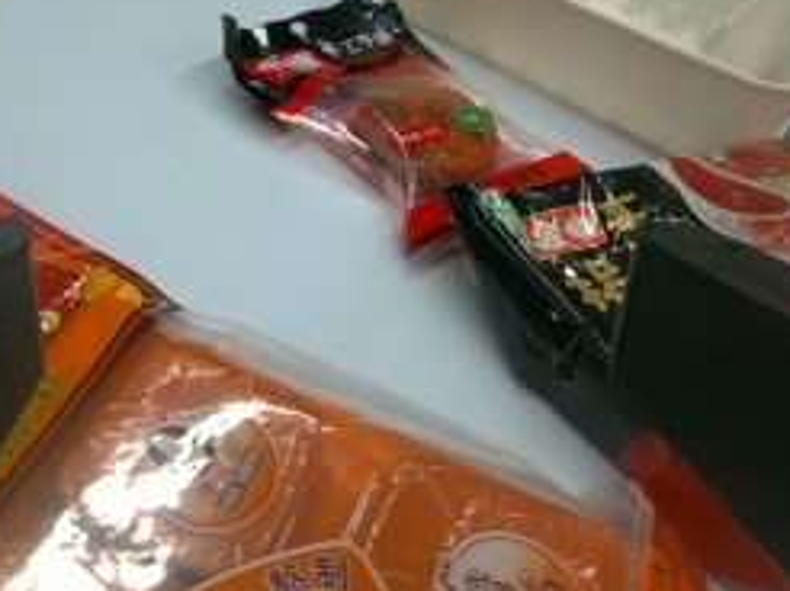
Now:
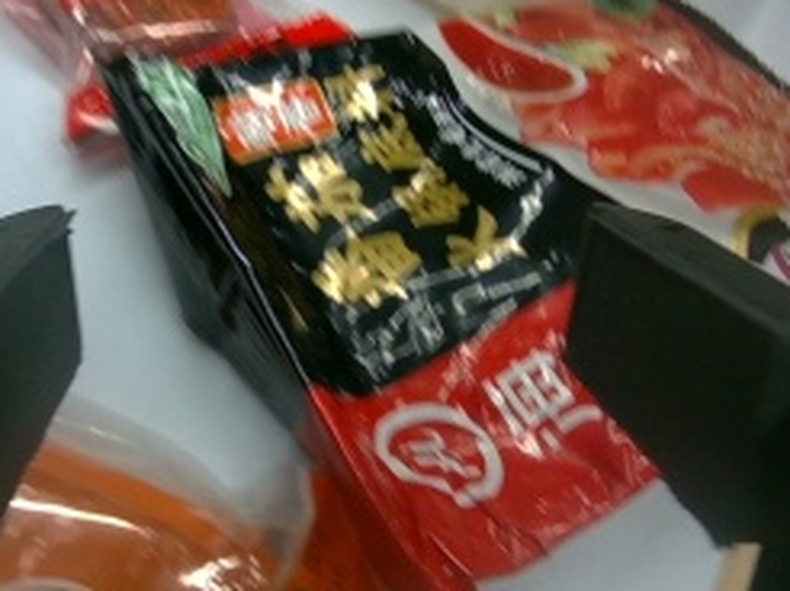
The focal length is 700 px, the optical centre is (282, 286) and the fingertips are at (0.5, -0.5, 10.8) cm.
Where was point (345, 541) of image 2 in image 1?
[670, 537]
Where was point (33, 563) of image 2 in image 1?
[492, 521]
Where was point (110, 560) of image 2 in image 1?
[539, 524]
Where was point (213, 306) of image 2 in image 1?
[552, 363]
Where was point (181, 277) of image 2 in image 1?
[514, 343]
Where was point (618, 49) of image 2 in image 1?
out of view
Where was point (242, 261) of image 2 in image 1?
[587, 328]
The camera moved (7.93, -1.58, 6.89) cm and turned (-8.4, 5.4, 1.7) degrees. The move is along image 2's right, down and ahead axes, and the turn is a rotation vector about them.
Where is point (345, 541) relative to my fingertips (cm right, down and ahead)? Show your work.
Same point in image 1: (670, 537)
Lens distortion: small
Corrected for the turn = (670, 537) rotated by (8.4, -5.4, -1.7) degrees = (580, 408)
Parallax in x = 580 - 345 = 235 px
Pixels from centre = 580 - 282 = 298 px
Depth = (focal length * move right - pixels from centre * move ahead) / parallax = (700 * 7.93 - 298 * 6.89) / 235 = (5551 - 2053.22) / 235 = 3497.78 / 235 = 14.9 cm
Right of the camera = (x - centre x) * depth / focal length = (345 - 282) * 14.9 / 700 = 1.3 cm
Down from the camera = (y - centre y) * depth / focal length = (541 - 286) * 14.9 / 700 = 5.4 cm
From the fingertips = (right, down, depth) - fingertips = (1.3, 5.4, 14.9) - (0.5, -0.5, 10.8) = (0.8, 5.9, 4.1) cm
Between the fingers? no
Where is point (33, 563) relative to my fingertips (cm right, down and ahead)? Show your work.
Same point in image 1: (492, 521)
Lens distortion: small
Corrected for the turn = (492, 521) rotated by (8.4, -5.4, -1.7) degrees = (421, 402)
Parallax in x = 421 - 33 = 388 px
Pixels from centre = 421 - 282 = 139 px
Depth = (focal length * move right - pixels from centre * move ahead) / parallax = (700 * 7.93 - 139 * 6.89) / 388 = (5551 - 957.71) / 388 = 4593.29 / 388 = 11.8 cm
Right of the camera = (x - centre x) * depth / focal length = (33 - 282) * 11.8 / 700 = -4.2 cm
Down from the camera = (y - centre y) * depth / focal length = (563 - 286) * 11.8 / 700 = 4.7 cm
From the fingertips = (right, down, depth) - fingertips = (-4.2, 4.7, 11.8) - (0.5, -0.5, 10.8) = (-4.7, 5.2, 1.0) cm
Between the fingers? no
